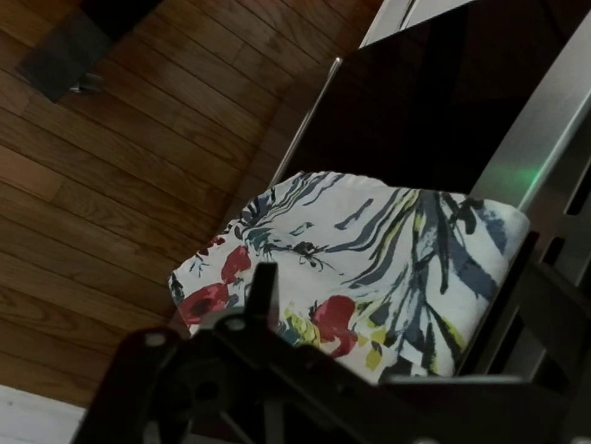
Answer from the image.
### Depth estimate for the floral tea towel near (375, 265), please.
~287 mm

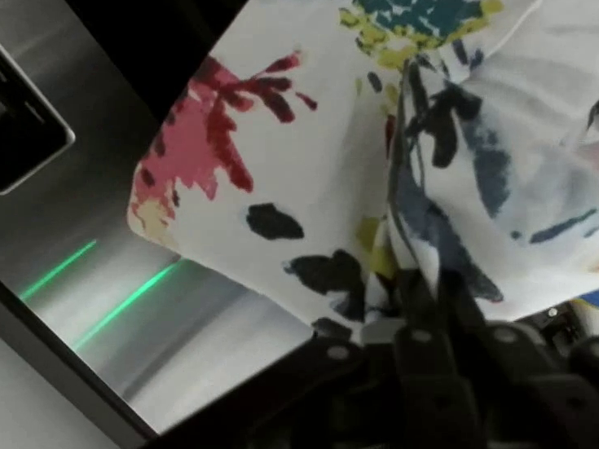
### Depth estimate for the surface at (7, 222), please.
~366 mm

